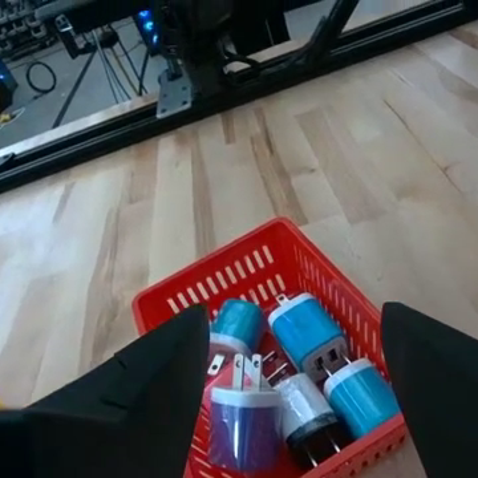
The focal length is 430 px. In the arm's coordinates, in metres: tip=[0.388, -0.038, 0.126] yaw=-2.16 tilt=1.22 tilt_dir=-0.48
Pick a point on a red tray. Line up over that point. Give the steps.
Red tray: pixel (271, 264)
Where the gripper would land: (356, 465)
Gap right in the picture ~ -0.037 m
Gap up in the picture ~ 0.145 m
Picture right, in the arm's axes = (cos(yaw), sin(yaw)) = (cos(-2.16), sin(-2.16)) = (-0.556, -0.831)
Picture up, in the arm's axes = (-sin(yaw), cos(yaw)) = (0.831, -0.556)
Move = gap right * picture right + gap up * picture up = -0.037 * (-0.556, -0.831) + 0.145 * (0.831, -0.556) = (0.141, -0.050) m
New position = tip + move = (0.388, -0.038) + (0.141, -0.050) = (0.529, -0.088) m
Length of the move = sqrt(0.141**2 + (-0.050)**2) = 0.150 m
Lined up before moving (within 0.02 m)? 0.150 >= 0.02, so no
